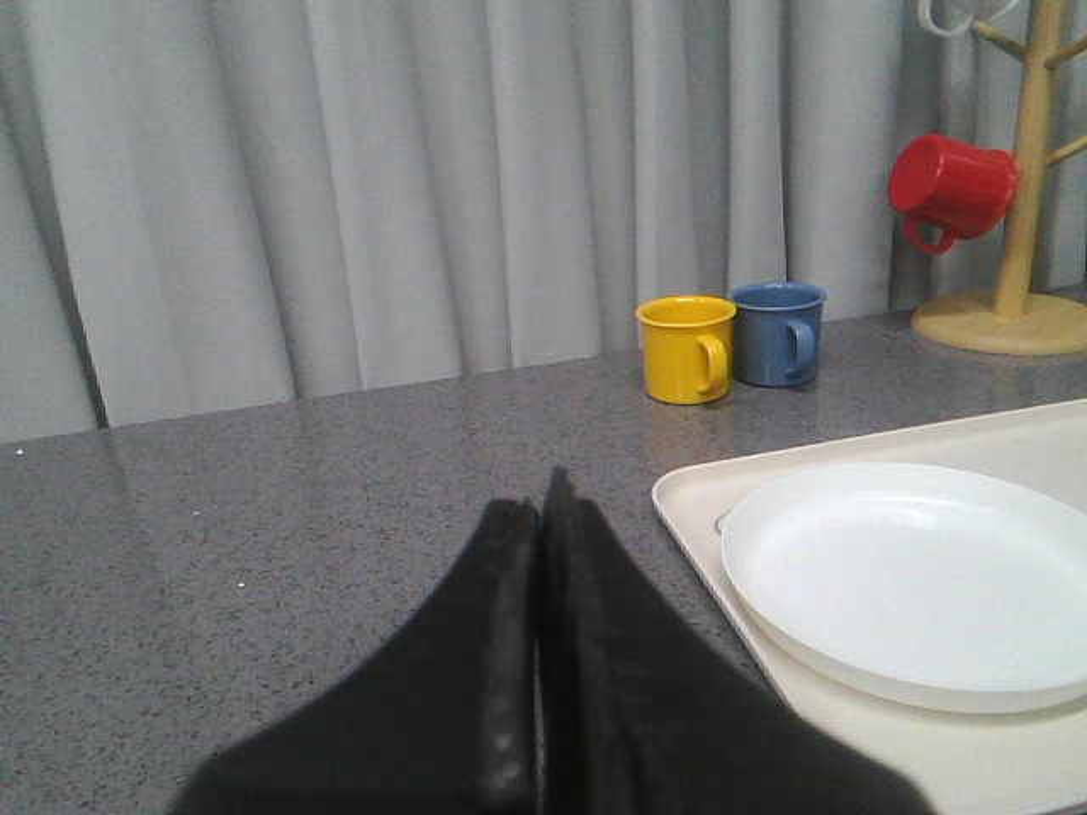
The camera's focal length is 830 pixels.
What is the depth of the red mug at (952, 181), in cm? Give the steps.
Actual size ~ 9.7 cm
Endpoints: (935, 252), (962, 143)
Size in the image = sqrt((962 - 935)**2 + (252 - 143)**2) = 112 px
Distance = focal length * actual size / size in the image = 830 * 9.7 / 112 = 71.9 cm
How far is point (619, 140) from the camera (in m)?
0.742
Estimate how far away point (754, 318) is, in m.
0.661
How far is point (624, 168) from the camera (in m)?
0.751
